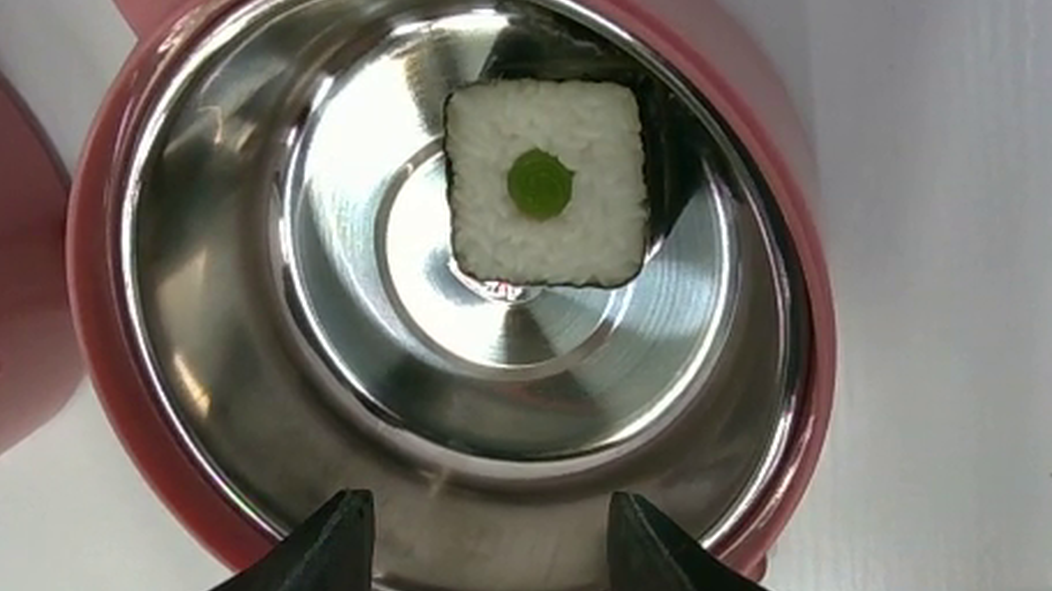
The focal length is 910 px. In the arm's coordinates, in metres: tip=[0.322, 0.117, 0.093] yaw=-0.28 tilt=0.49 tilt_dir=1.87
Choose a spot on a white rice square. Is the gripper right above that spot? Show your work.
White rice square: pixel (584, 123)
Spot straight below the gripper: (585, 329)
Offset right in the picture ≈ 0.003 m
Offset up in the picture ≈ 0.053 m
Picture right, in the arm's axes = (cos(yaw), sin(yaw)) = (cos(-0.28), sin(-0.28)) = (0.961, -0.276)
Picture up, in the arm's axes = (-sin(yaw), cos(yaw)) = (0.276, 0.961)
Move = offset right * picture right + offset up * picture up = 0.003 * (0.961, -0.276) + 0.053 * (0.276, 0.961) = (0.018, 0.050) m
New position = tip + move = (0.322, 0.117) + (0.018, 0.050) = (0.340, 0.167) m
Length of the move = sqrt(0.018^2 + 0.050^2) = 0.053 m
Lined up (within 0.02 m)? 0.053 >= 0.02, so no
